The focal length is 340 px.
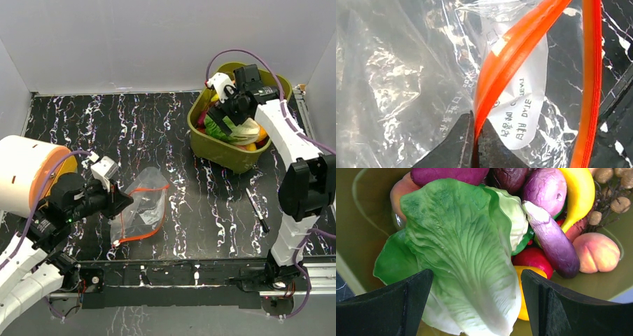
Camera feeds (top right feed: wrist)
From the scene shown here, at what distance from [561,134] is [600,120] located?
60mm

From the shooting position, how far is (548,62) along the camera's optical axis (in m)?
0.395

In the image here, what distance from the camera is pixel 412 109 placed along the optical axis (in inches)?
12.87

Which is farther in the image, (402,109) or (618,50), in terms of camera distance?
(618,50)

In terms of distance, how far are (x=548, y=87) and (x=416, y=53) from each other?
0.509 ft

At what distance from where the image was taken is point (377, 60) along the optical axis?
0.328 metres

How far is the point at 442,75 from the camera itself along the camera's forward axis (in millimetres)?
345

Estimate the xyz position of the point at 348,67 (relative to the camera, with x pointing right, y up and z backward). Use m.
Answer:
(-0.130, 0.016, -0.319)

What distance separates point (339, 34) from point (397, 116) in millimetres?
99

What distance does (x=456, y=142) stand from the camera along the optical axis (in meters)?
0.108

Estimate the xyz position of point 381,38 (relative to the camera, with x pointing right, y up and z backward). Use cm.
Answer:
(-10.4, 4.5, -33.5)

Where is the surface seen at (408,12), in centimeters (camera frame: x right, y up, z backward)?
(-8.0, 7.6, -35.1)

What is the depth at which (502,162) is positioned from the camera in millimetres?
91

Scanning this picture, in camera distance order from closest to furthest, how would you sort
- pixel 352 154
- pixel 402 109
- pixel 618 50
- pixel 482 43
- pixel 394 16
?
pixel 352 154, pixel 402 109, pixel 394 16, pixel 482 43, pixel 618 50

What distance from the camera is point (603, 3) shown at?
0.451 m

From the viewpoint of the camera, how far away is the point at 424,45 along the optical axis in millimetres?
349

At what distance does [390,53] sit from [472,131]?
23.6cm

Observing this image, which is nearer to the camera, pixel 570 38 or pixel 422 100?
pixel 422 100

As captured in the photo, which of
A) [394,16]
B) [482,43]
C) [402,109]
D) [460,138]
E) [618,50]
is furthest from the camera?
[618,50]

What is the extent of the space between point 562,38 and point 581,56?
0.033m

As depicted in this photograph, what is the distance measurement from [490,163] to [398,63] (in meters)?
0.263

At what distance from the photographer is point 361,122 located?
1.017 feet
